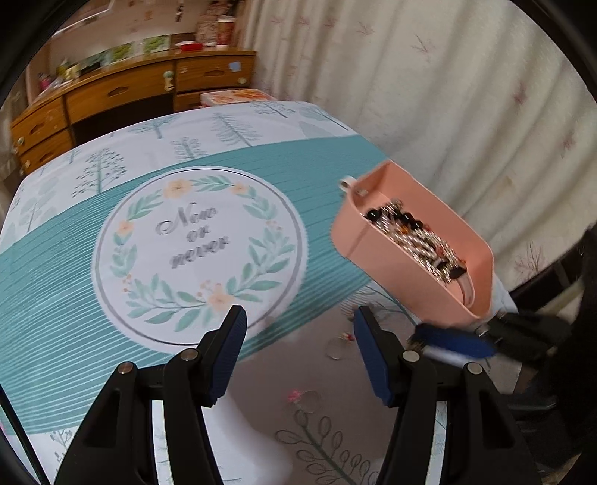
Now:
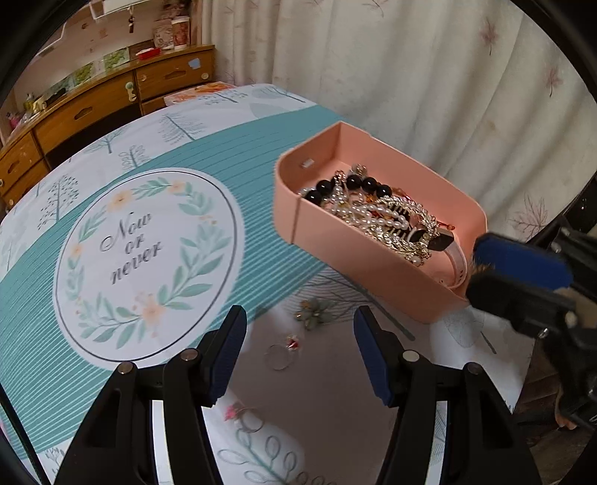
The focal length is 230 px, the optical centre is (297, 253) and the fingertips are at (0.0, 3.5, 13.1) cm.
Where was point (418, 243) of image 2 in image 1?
[442, 271]
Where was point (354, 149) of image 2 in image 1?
[394, 185]
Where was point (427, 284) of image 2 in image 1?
[450, 303]
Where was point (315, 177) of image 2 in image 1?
[363, 204]
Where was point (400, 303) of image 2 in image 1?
[425, 316]
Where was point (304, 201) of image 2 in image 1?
[371, 225]
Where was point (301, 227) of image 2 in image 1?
[362, 245]
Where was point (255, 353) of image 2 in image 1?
[313, 344]
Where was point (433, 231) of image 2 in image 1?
[453, 263]
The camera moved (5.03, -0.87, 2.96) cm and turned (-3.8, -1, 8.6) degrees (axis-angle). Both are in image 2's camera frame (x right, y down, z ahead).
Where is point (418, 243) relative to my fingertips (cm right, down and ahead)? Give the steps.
In image 1: (442, 271)
Lens distortion: too large to triangulate
Estimated depth ≈ 15.3 cm
Right of the camera ≈ 8.9 cm
Down from the camera ≈ -0.7 cm
From the fingertips = (right, down, depth) - fingertips = (8.9, -0.7, 15.3) - (0.0, 3.5, 13.1) = (8.9, -4.2, 2.2) cm
Between the fingers? no
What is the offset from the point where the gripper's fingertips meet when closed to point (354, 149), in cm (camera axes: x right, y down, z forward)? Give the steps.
In image 1: (394, 185)
Lens distortion: too large to triangulate
Estimated depth ≈ 21.7 cm
Right of the camera ≈ 5.9 cm
Down from the camera ≈ -10.9 cm
From the fingertips = (right, down, depth) - fingertips = (5.9, -10.9, 21.7) - (0.0, 3.5, 13.1) = (5.9, -14.4, 8.6) cm
Between the fingers? no
